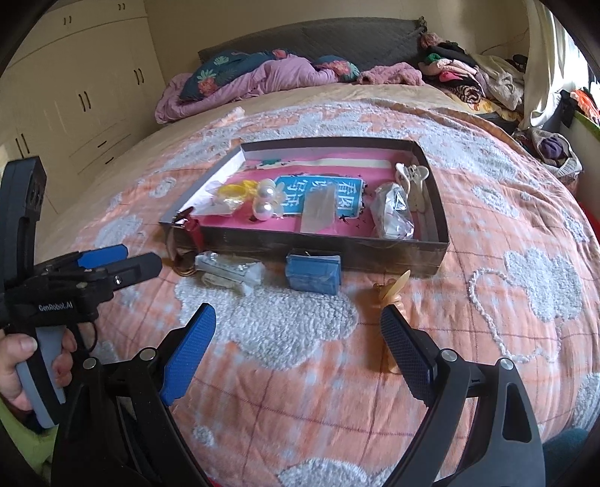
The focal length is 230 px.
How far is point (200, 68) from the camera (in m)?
1.116
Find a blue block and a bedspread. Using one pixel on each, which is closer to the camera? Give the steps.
Blue block: at (307, 272), depth ≈ 17.7 cm
Bedspread: at (292, 398), depth ≈ 13.4 cm
Comparison: 13.4 < 17.7
Closer to the camera: bedspread
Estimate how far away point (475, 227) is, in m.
0.194
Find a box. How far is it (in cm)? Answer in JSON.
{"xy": [257, 241], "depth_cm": 20.3}
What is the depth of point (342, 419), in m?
0.117
